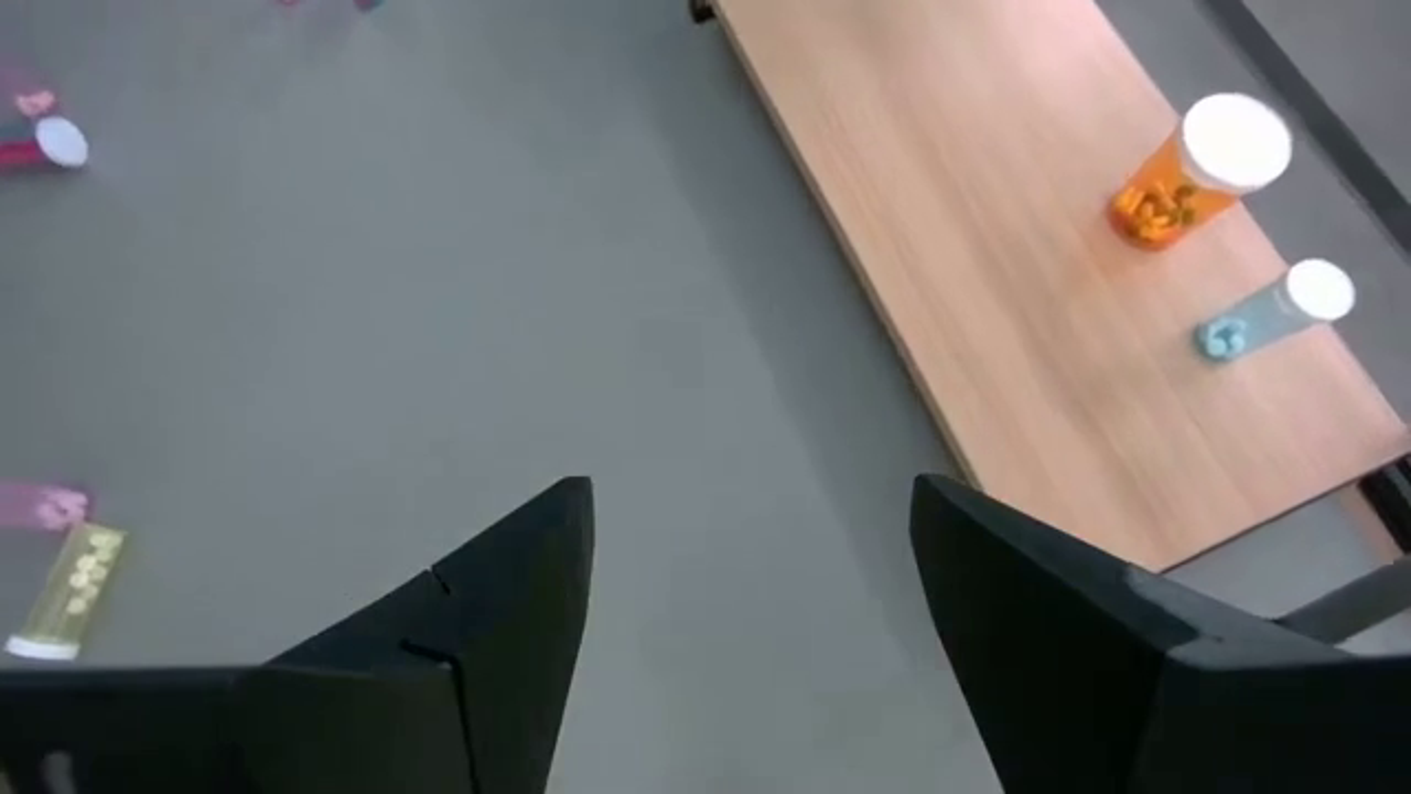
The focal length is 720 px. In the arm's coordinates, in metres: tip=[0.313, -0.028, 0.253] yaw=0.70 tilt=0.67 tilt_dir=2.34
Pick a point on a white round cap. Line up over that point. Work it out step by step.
White round cap: pixel (1319, 287)
Going straight down, the gripper lands at: (752, 593)
Offset right in the picture ≈ 0.232 m
Offset up in the picture ≈ 0.114 m
Picture right, in the arm's axes = (cos(yaw), sin(yaw)) = (cos(0.70), sin(0.70)) = (0.765, 0.644)
Picture up, in the arm's axes = (-sin(yaw), cos(yaw)) = (-0.644, 0.765)
Move = offset right × picture right + offset up × picture up = 0.232 × (0.765, 0.644) + 0.114 × (-0.644, 0.765) = (0.104, 0.237) m
New position = tip + move = (0.313, -0.028) + (0.104, 0.237) = (0.417, 0.209) m
Distance to move = √(0.104² + 0.237²) = 0.259 m
Lined up already (within 0.02 m)? 0.259 ≥ 0.02, so no
